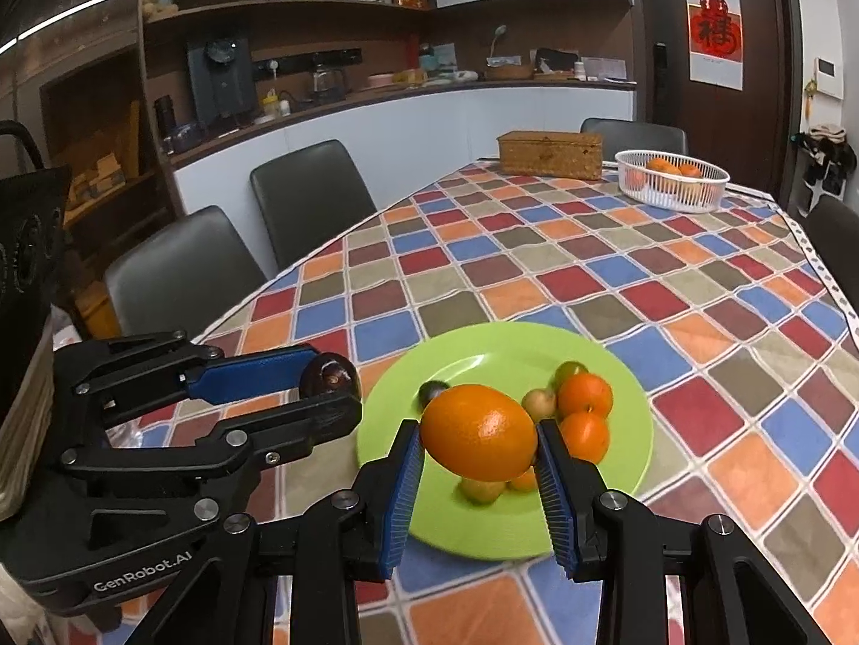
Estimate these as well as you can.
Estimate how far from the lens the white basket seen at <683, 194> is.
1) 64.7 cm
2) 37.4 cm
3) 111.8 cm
1
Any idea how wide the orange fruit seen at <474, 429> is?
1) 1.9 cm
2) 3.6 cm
2
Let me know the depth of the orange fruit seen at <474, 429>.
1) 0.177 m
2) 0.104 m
2
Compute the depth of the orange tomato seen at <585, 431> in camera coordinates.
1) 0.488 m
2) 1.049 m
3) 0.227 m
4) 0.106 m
3
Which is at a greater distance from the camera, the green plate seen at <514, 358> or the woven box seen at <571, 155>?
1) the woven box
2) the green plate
1
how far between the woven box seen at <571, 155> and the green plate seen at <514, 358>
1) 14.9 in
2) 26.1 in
2
